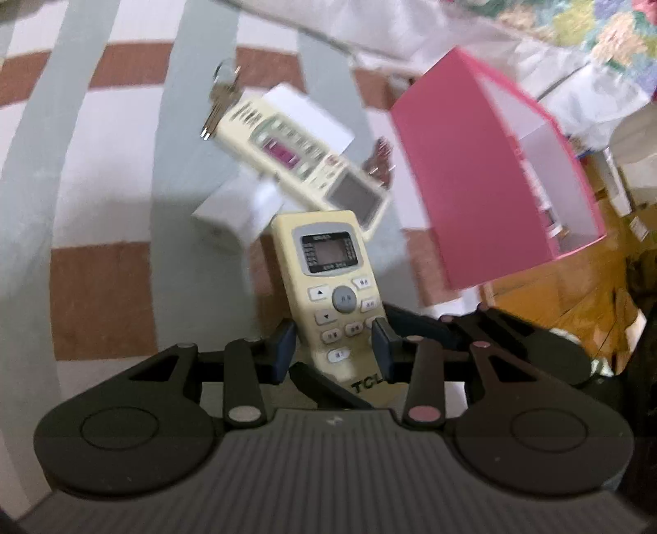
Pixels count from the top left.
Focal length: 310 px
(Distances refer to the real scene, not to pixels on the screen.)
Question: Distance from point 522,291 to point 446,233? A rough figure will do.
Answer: around 18 cm

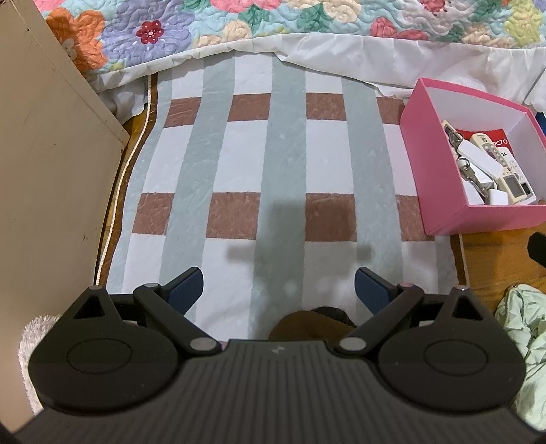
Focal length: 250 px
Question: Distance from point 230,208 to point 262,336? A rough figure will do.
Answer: around 18 cm

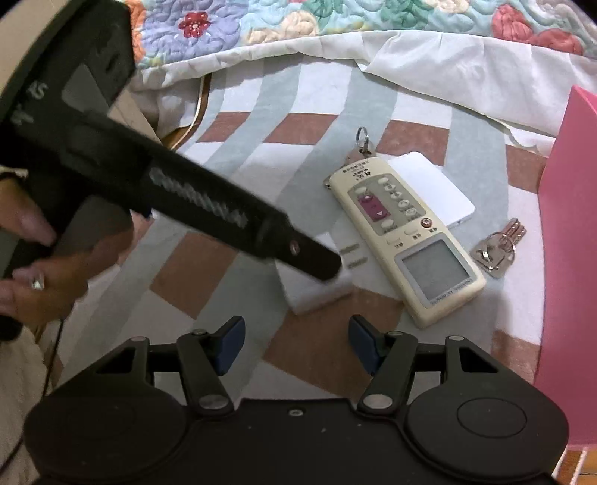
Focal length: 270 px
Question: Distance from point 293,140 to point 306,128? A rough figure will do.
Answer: around 3 cm

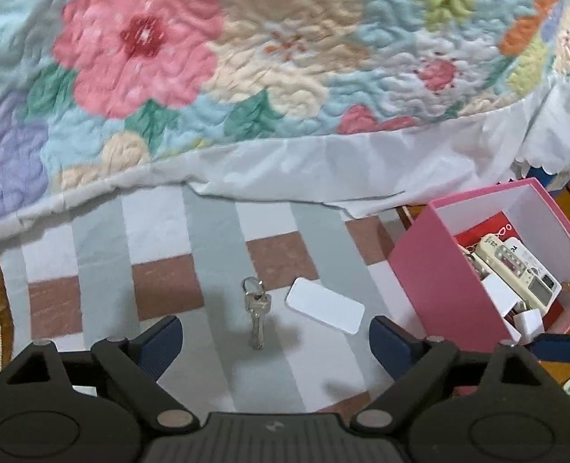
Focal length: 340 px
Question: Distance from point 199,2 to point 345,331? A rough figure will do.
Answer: around 36 cm

